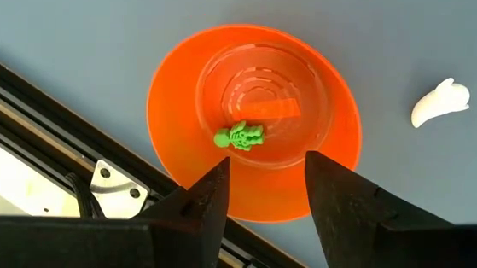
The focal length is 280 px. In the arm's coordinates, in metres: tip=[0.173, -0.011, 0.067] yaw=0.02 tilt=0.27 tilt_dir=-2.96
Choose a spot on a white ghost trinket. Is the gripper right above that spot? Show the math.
White ghost trinket: at (439, 103)
Going straight down, the gripper lands at: (283, 101)
Offset right in the image ≈ 0.084 m
Offset up in the image ≈ 0.008 m
Image right, in the arm's axes = (cos(yaw), sin(yaw)) = (cos(0.02), sin(0.02)) = (1.000, 0.020)
Image up, in the arm's axes = (-sin(yaw), cos(yaw)) = (-0.020, 1.000)
Move = offset right × image right + offset up × image up = 0.084 × (1.000, 0.020) + 0.008 × (-0.020, 1.000) = (0.084, 0.010) m
New position = tip + move = (0.173, -0.011) + (0.084, 0.010) = (0.257, -0.001) m
Distance to move = √(0.084² + 0.010²) = 0.085 m
Lined up (within 0.02 m)? 0.085 ≥ 0.02, so no
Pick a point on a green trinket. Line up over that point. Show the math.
Green trinket: at (239, 136)
Going straight down, the gripper lands at: (283, 101)
Offset right in the image ≈ -0.027 m
Offset up in the image ≈ -0.024 m
Image right, in the arm's axes = (cos(yaw), sin(yaw)) = (cos(0.02), sin(0.02)) = (1.000, 0.020)
Image up, in the arm's axes = (-sin(yaw), cos(yaw)) = (-0.020, 1.000)
Move = offset right × image right + offset up × image up = -0.027 × (1.000, 0.020) + (-0.024) × (-0.020, 1.000) = (-0.027, -0.025) m
New position = tip + move = (0.173, -0.011) + (-0.027, -0.025) = (0.146, -0.036) m
Distance to move = √((-0.027)² + (-0.025)²) = 0.037 m
Lined up before the move (within 0.02 m)? 0.037 ≥ 0.02, so no
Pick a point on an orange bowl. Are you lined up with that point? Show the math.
Orange bowl: at (253, 119)
Going straight down, the gripper lands at: (283, 101)
Offset right in the image ≈ -0.020 m
Offset up in the image ≈ -0.015 m
Image right, in the arm's axes = (cos(yaw), sin(yaw)) = (cos(0.02), sin(0.02)) = (1.000, 0.020)
Image up, in the arm's axes = (-sin(yaw), cos(yaw)) = (-0.020, 1.000)
Move = offset right × image right + offset up × image up = -0.020 × (1.000, 0.020) + (-0.015) × (-0.020, 1.000) = (-0.020, -0.015) m
New position = tip + move = (0.173, -0.011) + (-0.020, -0.015) = (0.153, -0.026) m
Distance to move = √((-0.020)² + (-0.015)²) = 0.025 m
Lined up (within 0.02 m)? 0.025 ≥ 0.02, so no
